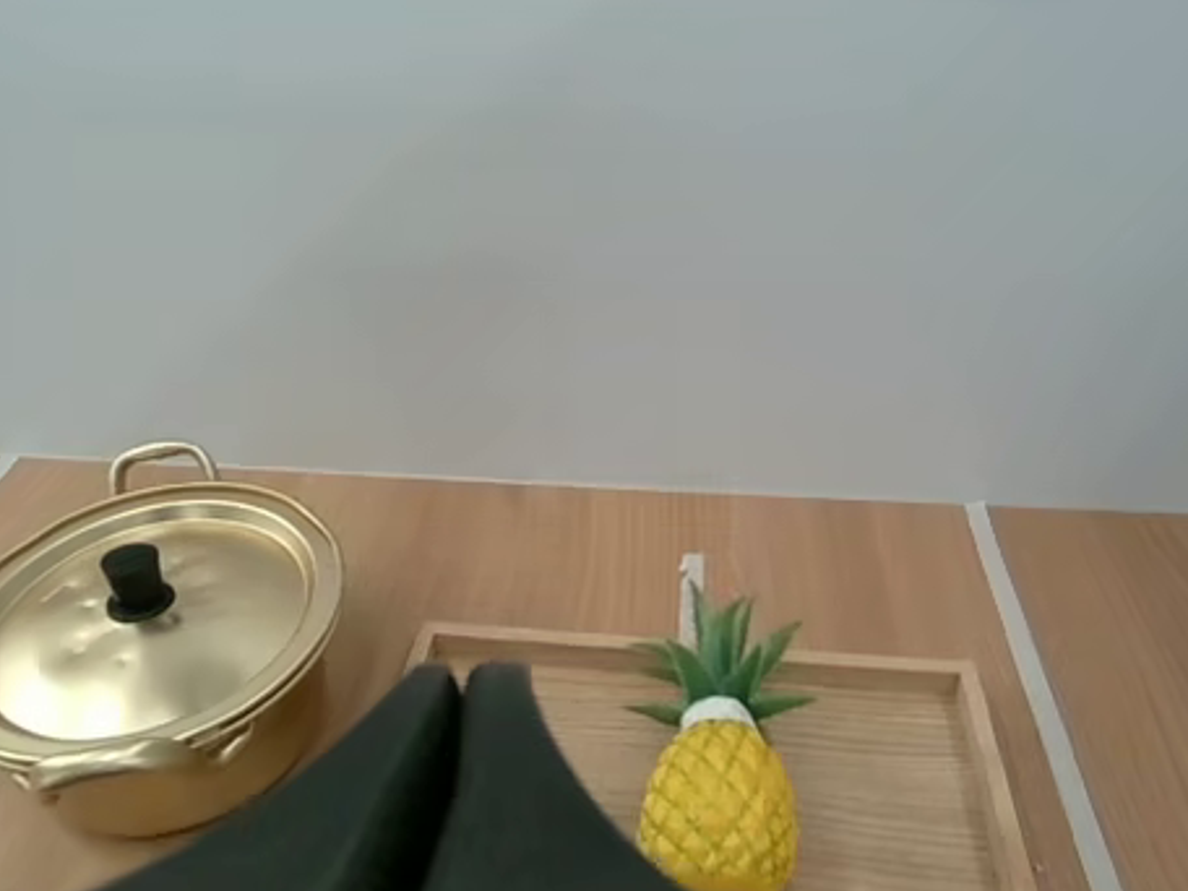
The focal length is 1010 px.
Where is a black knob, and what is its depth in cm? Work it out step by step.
Position in the image: (141, 595)
Endpoints: (132, 546), (143, 618)
Span in the image = √((143 - 132)² + (618 - 546)²) = 73 px
True span ≈ 3.1 cm
Depth = focal length · true span / span in the image = 1010 · 3.1 / 73 = 42.9 cm
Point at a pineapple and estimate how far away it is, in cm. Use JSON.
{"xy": [720, 821], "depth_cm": 34.7}
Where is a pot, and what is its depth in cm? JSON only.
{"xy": [131, 665], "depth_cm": 40.1}
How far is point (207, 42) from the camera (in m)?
0.487
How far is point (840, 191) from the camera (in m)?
0.496
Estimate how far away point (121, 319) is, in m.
0.589
